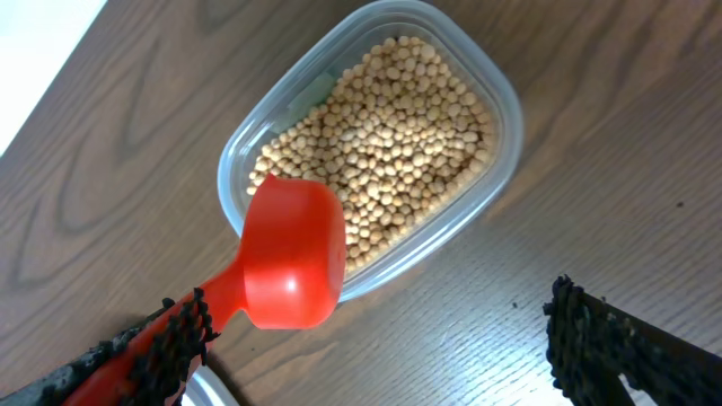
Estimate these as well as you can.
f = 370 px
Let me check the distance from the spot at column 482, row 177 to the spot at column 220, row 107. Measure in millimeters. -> 217 mm
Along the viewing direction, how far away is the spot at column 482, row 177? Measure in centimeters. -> 18 cm
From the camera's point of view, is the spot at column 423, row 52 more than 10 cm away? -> yep
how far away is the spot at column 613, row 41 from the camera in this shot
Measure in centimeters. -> 22 cm
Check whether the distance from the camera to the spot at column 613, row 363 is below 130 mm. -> yep
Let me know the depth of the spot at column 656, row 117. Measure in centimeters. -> 21 cm
